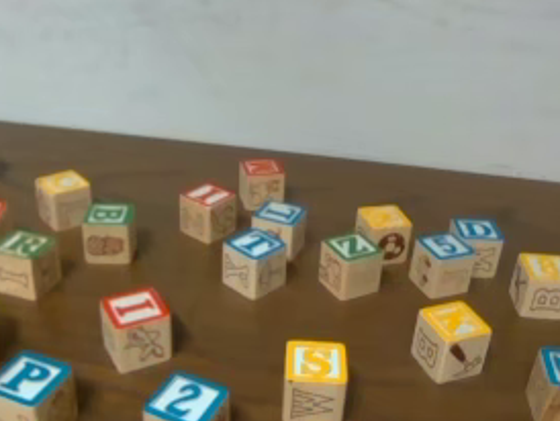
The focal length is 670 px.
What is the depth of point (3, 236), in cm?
43.7
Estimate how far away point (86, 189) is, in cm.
47.1
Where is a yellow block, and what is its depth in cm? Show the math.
Position in the image: (315, 358)
Opposite edges: (287, 361), (346, 361)
Span in the image = 346 - 287 = 59 px
Physical span: about 2.9 cm
Depth = focal length * physical span / span in the image = 670 * 2.9 / 59 = 32.9 cm
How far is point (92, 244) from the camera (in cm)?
43.5
